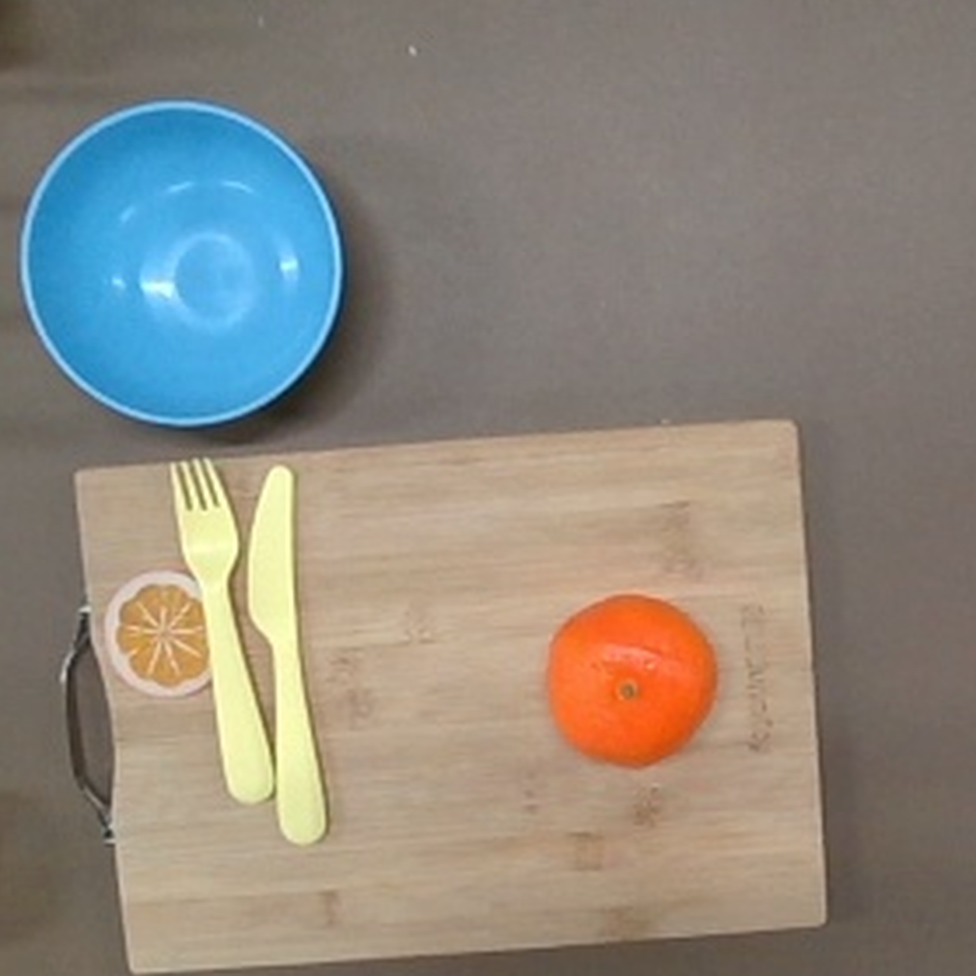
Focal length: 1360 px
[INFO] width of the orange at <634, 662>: 2.8 inches
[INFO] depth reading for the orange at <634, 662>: 22.4 inches
